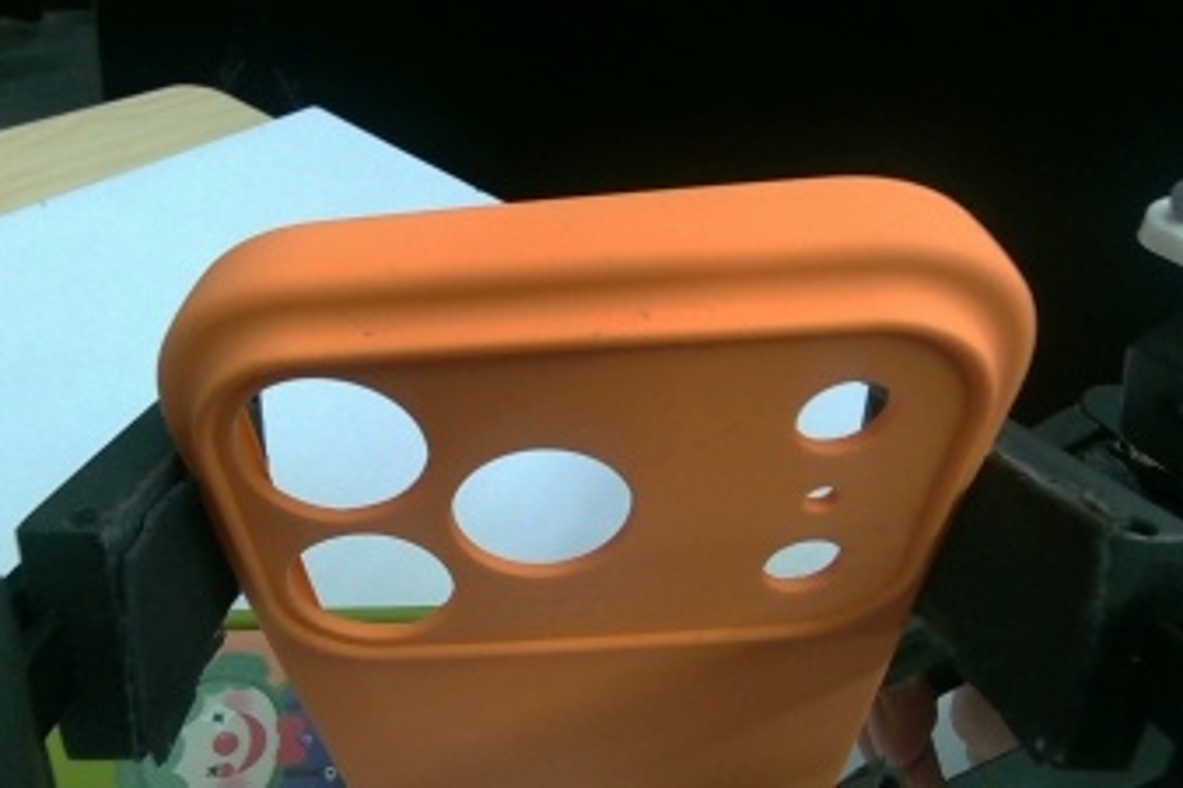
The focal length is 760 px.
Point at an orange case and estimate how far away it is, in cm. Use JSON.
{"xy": [624, 327], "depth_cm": 6.1}
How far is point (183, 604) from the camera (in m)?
0.076
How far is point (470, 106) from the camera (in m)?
1.188
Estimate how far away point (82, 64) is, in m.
1.904
